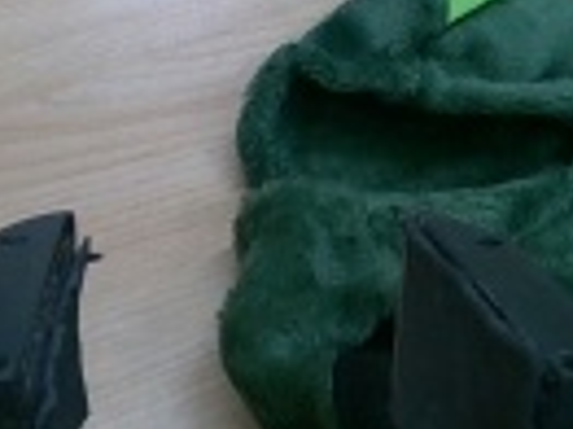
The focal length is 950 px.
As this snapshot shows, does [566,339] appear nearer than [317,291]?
Yes

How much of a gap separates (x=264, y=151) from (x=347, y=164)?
0.021 metres

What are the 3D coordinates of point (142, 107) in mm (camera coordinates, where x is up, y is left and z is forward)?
(27, 37, 240)

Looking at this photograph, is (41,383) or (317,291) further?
(317,291)

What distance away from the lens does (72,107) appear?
0.774 feet

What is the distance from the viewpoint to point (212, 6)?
0.877 ft

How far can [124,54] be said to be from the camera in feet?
0.820

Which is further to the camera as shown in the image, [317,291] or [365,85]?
[365,85]

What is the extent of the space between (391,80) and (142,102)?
0.205 feet

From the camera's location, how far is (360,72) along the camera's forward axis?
22.6 cm

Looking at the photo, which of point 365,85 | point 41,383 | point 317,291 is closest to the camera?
point 41,383

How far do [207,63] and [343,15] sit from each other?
0.122 feet

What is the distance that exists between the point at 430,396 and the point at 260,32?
18.0cm

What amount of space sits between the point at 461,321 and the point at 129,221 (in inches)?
5.44

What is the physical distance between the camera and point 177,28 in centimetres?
25.9

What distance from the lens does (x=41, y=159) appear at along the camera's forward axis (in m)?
0.225

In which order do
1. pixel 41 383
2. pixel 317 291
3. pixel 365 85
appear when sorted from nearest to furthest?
pixel 41 383, pixel 317 291, pixel 365 85

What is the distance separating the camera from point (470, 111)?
230 millimetres

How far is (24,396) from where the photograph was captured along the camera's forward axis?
7.2 cm

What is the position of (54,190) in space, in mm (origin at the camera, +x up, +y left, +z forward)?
(6, 55, 221)

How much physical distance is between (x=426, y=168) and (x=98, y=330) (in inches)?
3.48

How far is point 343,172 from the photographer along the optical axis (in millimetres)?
231

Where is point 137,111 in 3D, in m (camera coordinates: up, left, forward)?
(0.026, 0.038, 0.240)
